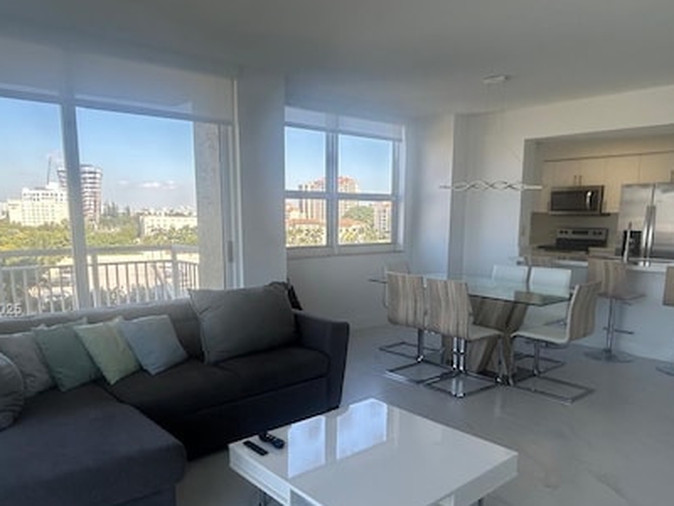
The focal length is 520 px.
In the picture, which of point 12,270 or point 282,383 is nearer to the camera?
point 282,383

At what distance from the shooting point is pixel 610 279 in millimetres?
4714

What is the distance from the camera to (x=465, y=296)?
3.77 m

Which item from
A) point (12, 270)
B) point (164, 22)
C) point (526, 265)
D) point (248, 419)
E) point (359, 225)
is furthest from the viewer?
point (359, 225)

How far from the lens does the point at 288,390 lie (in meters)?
3.14

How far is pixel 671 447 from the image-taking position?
9.57 feet

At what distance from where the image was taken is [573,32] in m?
3.49

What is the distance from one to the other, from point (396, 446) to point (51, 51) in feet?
11.0

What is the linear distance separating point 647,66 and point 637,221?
110 inches

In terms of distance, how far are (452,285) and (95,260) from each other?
2949mm

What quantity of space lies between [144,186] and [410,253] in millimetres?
3454

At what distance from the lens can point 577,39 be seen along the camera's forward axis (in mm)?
3615

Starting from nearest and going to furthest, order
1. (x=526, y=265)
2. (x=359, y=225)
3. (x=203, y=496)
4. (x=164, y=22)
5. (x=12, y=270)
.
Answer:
(x=203, y=496) < (x=164, y=22) < (x=12, y=270) < (x=526, y=265) < (x=359, y=225)

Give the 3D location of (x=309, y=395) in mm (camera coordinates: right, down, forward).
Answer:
(-178, 926, 3265)

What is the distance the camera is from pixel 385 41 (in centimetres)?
376

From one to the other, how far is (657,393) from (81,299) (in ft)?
14.4

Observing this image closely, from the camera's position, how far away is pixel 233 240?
460 centimetres

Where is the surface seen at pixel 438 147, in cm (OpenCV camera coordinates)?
(123, -123, 638)

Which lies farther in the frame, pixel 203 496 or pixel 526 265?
pixel 526 265

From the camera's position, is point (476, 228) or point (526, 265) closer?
point (526, 265)

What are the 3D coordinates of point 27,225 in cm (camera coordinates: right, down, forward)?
(-219, -18, 377)

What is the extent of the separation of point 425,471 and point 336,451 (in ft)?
1.33

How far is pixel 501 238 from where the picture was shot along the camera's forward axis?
6224mm
